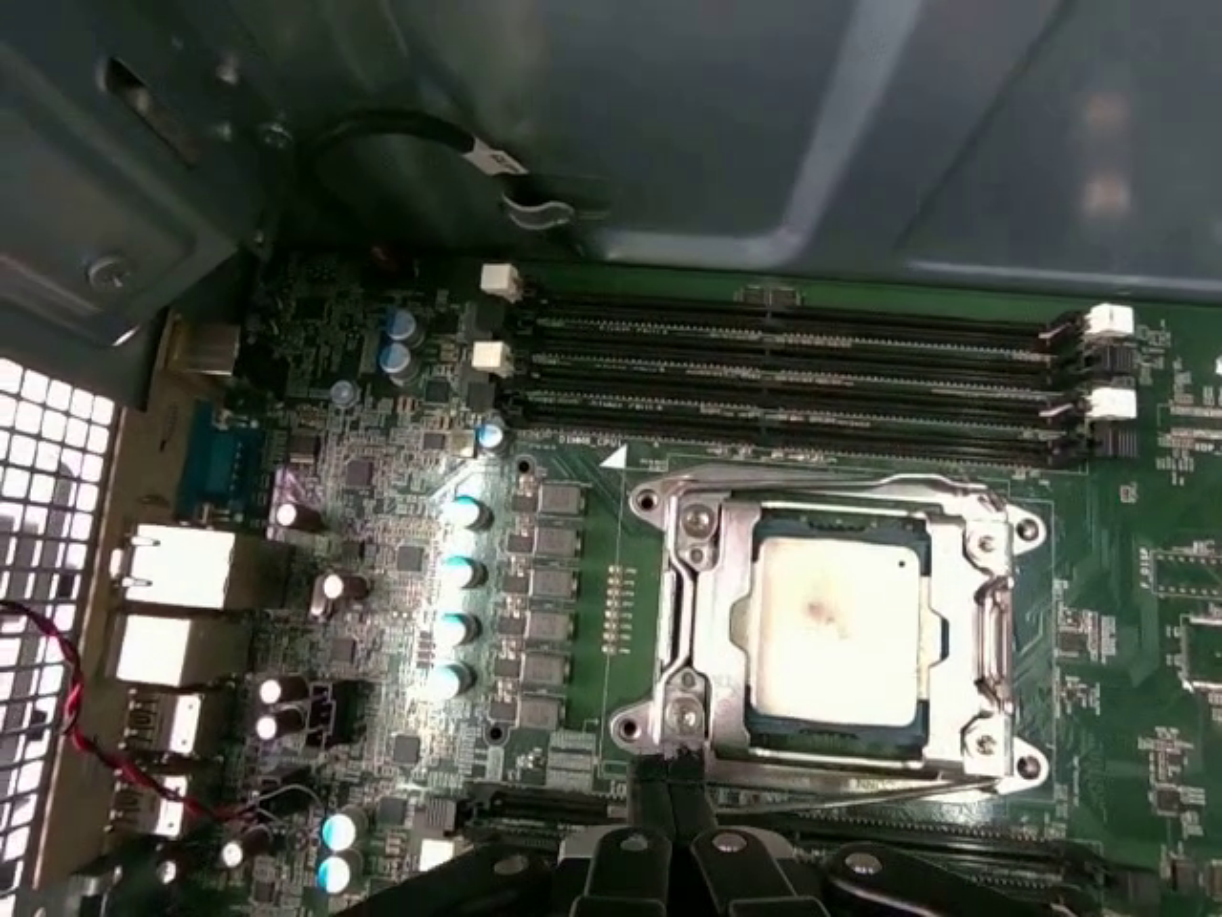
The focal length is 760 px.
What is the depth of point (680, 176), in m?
0.169
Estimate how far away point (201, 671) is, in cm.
16.9
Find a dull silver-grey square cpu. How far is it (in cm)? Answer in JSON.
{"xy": [839, 619], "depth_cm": 17.7}
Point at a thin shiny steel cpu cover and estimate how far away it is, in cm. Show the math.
Location: (715, 575)
Endpoints: (660, 623), (1013, 639)
Span in the image = √((1013 − 660)² + (639 − 623)²) = 353 px
True span ≈ 8.3 cm
Distance = focal length × true span / span in the image = 760 × 8.3 / 353 = 17.9 cm
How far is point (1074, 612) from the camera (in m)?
0.182
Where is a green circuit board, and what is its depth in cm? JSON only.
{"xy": [1144, 556], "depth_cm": 18.4}
